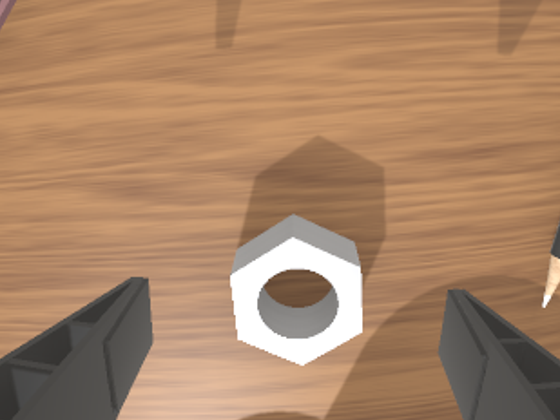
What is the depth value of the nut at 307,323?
18.0 centimeters.
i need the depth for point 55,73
16.6 centimeters.
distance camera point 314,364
19.8 centimeters.
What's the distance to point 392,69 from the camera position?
16.3 centimeters.
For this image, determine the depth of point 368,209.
17.8 centimeters.
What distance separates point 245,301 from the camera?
16.7 centimeters.
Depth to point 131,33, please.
16.2 centimeters.
